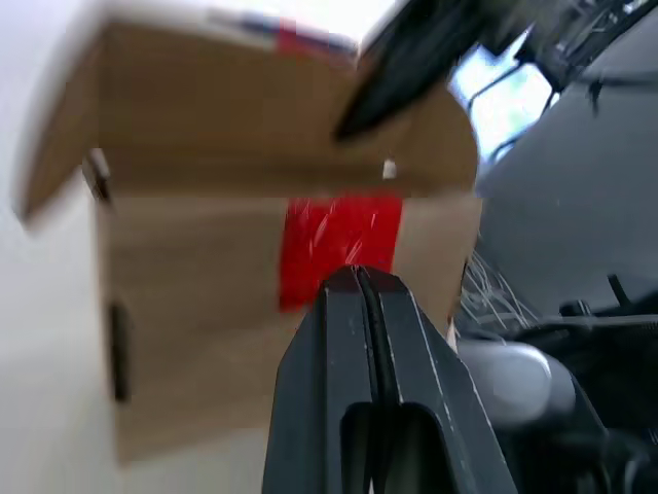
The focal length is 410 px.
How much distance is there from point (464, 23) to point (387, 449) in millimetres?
159

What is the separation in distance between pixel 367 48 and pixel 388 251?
0.304ft

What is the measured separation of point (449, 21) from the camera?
0.157m

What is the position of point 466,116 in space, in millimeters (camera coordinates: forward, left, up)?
(175, -60, 57)

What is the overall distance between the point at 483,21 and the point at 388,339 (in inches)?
5.86

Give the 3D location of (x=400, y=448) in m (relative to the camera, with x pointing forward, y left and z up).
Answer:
(0.060, -0.011, -0.030)

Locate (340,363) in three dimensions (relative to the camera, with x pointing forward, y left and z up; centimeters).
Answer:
(6.1, -0.2, -1.7)

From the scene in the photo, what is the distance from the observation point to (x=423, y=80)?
166 mm

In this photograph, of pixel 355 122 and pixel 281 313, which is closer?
pixel 281 313

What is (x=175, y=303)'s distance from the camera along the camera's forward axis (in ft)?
0.326

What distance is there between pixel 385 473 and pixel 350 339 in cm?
2.2

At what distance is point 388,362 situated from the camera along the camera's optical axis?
62 mm

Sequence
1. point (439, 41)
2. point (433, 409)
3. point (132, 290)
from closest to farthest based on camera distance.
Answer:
point (433, 409)
point (132, 290)
point (439, 41)

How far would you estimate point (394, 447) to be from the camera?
0.061 meters

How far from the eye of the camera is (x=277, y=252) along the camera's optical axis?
0.107m

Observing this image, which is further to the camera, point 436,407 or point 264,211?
point 264,211

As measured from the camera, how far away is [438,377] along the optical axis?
61mm

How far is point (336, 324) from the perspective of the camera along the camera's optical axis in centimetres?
6.7

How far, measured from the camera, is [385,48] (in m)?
0.164

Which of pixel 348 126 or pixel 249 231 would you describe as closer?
pixel 249 231

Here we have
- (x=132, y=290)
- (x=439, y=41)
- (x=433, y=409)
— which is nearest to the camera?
(x=433, y=409)
